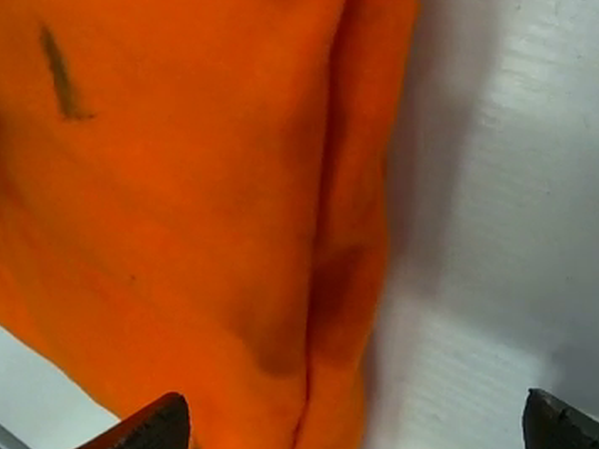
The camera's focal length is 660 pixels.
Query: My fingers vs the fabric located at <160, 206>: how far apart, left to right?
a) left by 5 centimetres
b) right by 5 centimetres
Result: a
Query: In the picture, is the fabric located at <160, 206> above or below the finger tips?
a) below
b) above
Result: b
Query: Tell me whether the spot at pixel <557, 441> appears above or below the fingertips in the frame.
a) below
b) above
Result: a
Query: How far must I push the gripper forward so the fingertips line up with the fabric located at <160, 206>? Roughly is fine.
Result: 4 centimetres
